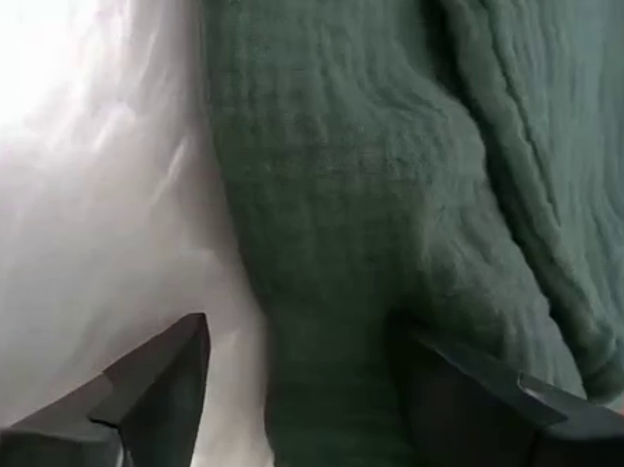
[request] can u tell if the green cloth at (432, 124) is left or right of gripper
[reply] Right.
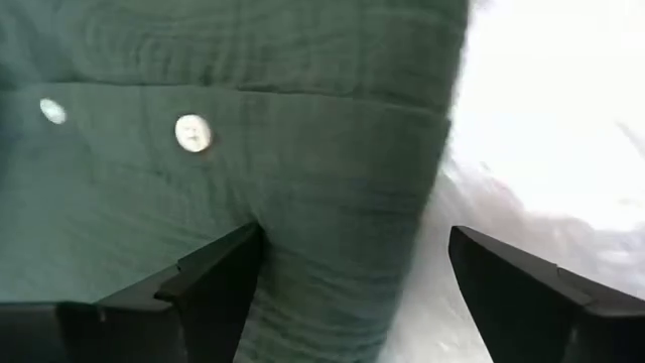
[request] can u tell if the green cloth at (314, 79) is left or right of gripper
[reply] Left.
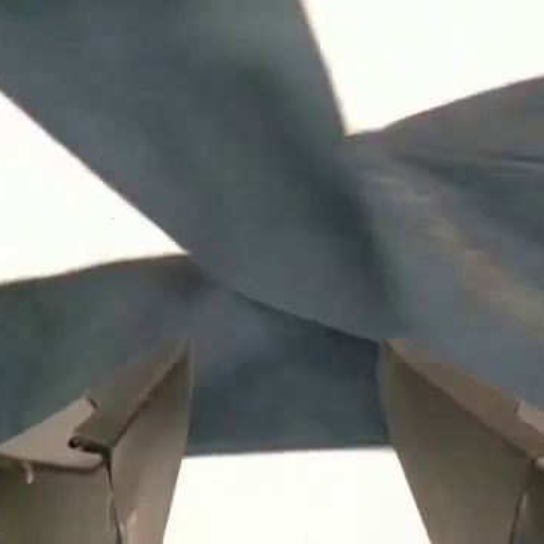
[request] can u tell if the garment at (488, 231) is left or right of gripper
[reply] Right.
